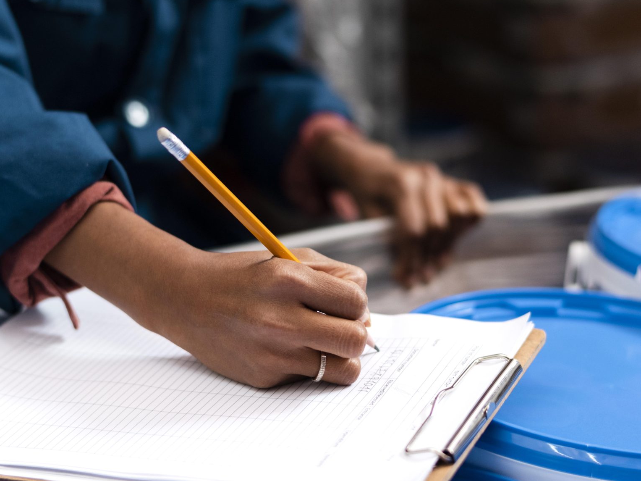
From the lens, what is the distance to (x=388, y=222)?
1.08 m

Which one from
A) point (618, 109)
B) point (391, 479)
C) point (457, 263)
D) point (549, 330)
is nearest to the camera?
point (391, 479)

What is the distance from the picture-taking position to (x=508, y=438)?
56cm

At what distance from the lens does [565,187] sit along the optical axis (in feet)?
6.61

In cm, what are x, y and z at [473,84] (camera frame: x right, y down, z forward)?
(45, -45, 270)

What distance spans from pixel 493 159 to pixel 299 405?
209cm

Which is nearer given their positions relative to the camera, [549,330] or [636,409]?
[636,409]

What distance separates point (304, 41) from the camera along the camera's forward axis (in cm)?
195

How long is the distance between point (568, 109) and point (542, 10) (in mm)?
285

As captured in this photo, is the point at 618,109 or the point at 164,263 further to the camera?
the point at 618,109

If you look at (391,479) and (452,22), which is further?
(452,22)

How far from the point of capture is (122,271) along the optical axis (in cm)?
69

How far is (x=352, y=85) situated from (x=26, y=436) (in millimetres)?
1601

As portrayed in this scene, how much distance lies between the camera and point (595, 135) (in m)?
2.59

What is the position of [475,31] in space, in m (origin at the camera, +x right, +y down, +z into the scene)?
(0.44, -0.59, 2.62)

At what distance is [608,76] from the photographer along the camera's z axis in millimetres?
2532

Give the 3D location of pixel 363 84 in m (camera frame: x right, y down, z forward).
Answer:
(0.10, -0.36, 2.18)

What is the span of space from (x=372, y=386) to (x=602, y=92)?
7.01 ft

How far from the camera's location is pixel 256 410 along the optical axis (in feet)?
1.95

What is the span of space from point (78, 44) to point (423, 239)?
441 millimetres

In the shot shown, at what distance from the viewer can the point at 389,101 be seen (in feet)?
7.31

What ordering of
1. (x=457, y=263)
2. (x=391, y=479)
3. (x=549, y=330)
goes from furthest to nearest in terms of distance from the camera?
(x=457, y=263) → (x=549, y=330) → (x=391, y=479)

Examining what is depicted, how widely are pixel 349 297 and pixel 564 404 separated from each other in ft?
0.53
